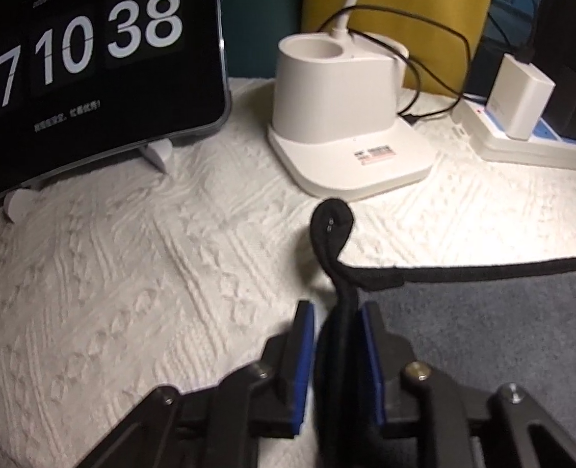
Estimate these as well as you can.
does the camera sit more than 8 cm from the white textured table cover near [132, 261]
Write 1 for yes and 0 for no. 1
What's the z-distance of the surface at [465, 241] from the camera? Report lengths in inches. 6.3 in, roughly.
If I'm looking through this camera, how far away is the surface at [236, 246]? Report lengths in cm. It's about 16.1 cm away.
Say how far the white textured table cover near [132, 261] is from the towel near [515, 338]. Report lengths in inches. It comes to 7.8 in.
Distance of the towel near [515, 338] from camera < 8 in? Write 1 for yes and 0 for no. 1
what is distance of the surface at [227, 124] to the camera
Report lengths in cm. I'd say 23.2 cm.
